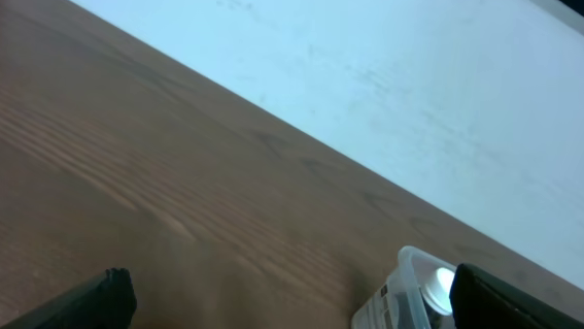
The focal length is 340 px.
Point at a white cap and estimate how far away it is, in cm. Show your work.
Pixel: (437, 288)
Opposite edges: (436, 310), (439, 268)
Span in pixels = √((439 - 436)² + (310 - 268)²) = 42 px
Actual span ≈ 3.1 cm
Depth = focal length × actual span / span in pixels = 340 × 3.1 / 42 = 25.1 cm
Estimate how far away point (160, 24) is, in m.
0.572
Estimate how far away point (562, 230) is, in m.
0.641
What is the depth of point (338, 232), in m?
0.441
